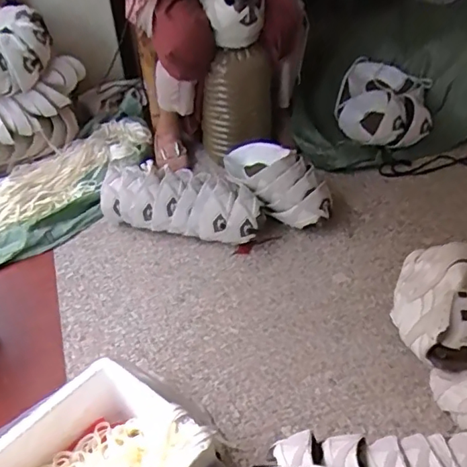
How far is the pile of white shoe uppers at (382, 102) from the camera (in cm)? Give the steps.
Opposite edges: (333, 112), (430, 113)
Real span ≈ 28.7 cm
Span in pixels = √((430 - 333)² + (113 - 112)²) = 97 px
Focal length ≈ 530 px
Depth = focal length × real span / span in pixels = 530 × 28.7 / 97 = 156.8 cm
